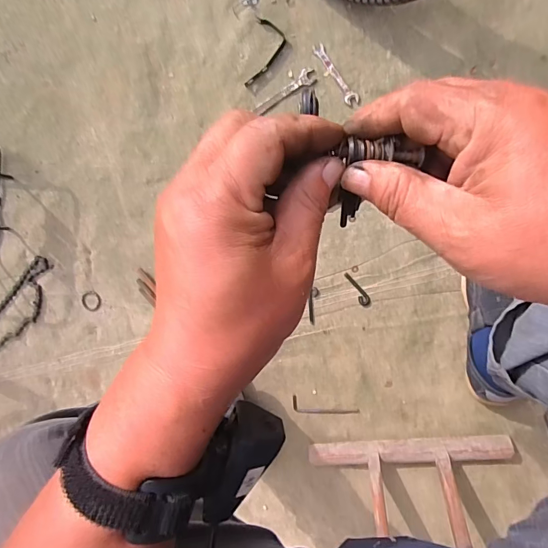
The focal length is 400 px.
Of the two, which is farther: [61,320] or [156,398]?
[61,320]

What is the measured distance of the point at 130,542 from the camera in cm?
18.5

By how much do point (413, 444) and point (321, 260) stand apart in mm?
340

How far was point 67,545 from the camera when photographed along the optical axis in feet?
0.579

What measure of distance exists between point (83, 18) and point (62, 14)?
0.128 feet

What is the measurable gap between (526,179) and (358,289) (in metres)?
0.527

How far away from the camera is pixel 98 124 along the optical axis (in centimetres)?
70.3

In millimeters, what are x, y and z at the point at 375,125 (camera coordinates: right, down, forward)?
(48, -69, 186)

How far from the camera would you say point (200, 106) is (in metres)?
0.690

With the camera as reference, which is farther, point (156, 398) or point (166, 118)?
point (166, 118)

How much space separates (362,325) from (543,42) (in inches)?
20.33

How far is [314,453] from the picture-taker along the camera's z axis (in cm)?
67.6

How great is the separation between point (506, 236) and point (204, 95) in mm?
642

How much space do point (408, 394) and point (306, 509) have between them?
273 millimetres

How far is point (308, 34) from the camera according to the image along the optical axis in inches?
25.92

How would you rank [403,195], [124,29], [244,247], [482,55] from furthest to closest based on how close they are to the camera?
[124,29] → [482,55] → [403,195] → [244,247]

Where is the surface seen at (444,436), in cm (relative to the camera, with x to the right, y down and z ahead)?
(28.4, 27.1, 65.6)

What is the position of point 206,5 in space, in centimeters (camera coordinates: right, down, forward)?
(-11.4, -45.1, 67.6)

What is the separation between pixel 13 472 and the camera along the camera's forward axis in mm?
267

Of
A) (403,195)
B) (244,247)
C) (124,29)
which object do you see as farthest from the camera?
(124,29)

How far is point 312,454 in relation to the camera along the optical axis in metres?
0.678

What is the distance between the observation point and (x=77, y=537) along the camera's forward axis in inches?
6.92
